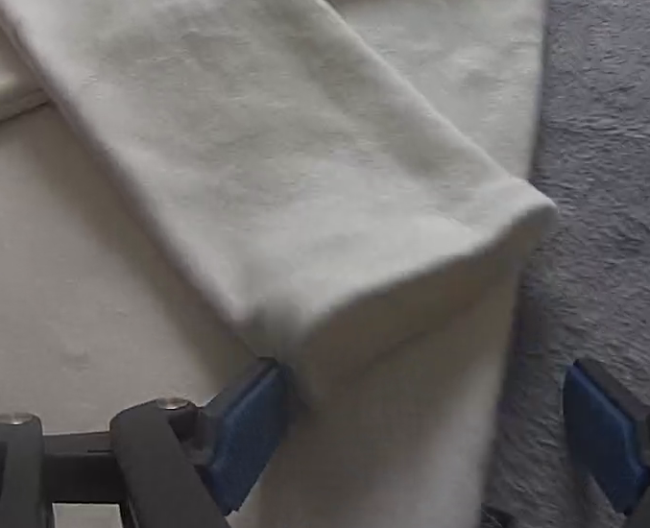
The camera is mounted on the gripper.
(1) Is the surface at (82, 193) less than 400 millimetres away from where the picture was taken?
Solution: yes
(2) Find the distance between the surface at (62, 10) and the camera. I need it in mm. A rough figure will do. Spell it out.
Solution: two hundred forty-six millimetres
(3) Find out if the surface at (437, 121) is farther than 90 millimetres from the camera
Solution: yes
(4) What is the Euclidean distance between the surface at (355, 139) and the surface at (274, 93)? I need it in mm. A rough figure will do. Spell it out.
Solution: thirty-two millimetres
